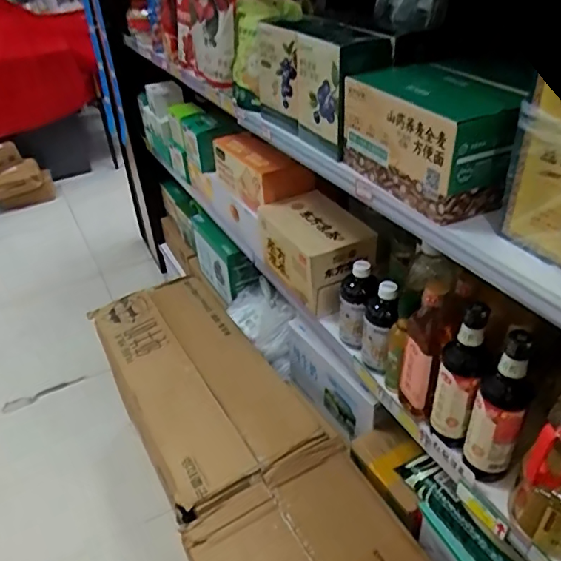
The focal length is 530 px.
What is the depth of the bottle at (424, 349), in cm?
79.2
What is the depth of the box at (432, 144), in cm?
72.0
